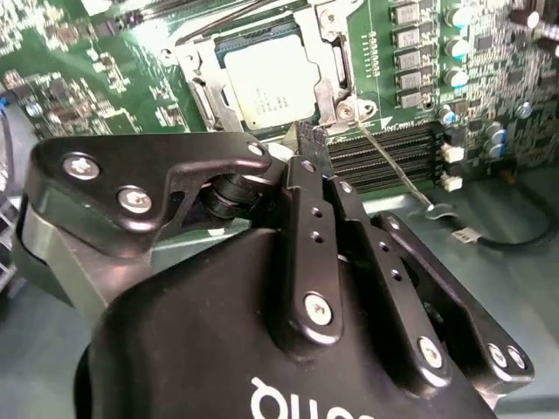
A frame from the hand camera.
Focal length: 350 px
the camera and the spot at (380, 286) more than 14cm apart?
no
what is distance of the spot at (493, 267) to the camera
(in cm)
17.1
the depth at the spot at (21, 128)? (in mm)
218
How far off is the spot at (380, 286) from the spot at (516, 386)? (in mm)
43
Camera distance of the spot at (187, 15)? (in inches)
6.4
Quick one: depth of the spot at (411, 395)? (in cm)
6.9
